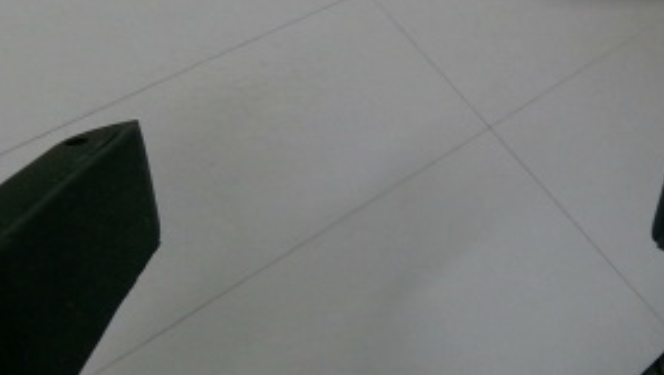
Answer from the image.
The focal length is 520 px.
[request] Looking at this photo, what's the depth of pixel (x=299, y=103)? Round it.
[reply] Roughly 0.22 m from the viewpoint.
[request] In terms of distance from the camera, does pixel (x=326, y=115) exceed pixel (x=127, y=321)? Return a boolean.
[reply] true
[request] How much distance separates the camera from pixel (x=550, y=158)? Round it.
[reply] The camera is 0.21 m from pixel (x=550, y=158).
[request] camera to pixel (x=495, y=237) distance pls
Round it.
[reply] Somewhere near 0.20 m.
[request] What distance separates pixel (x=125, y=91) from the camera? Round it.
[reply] 0.22 m, roughly.
